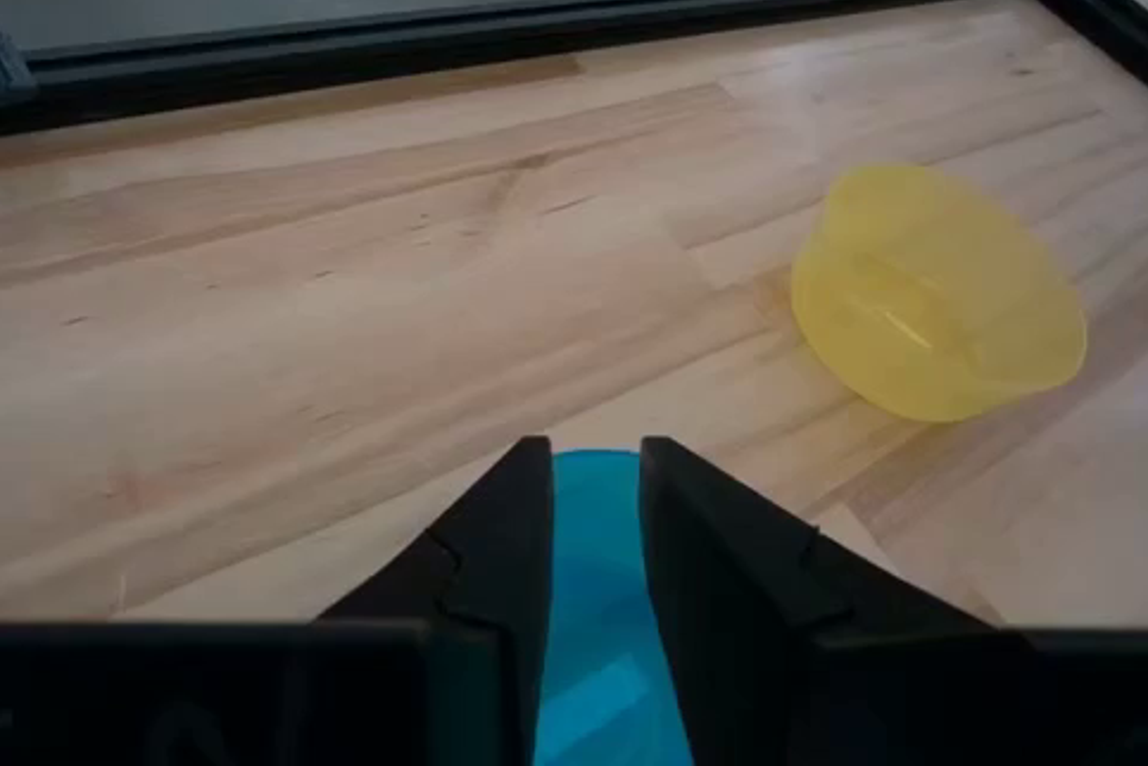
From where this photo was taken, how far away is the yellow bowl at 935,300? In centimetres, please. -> About 36.8 cm.
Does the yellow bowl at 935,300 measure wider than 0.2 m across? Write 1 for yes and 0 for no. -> 0
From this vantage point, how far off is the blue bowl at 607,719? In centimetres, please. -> About 21.6 cm.
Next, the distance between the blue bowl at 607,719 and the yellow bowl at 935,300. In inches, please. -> About 10.4 in.
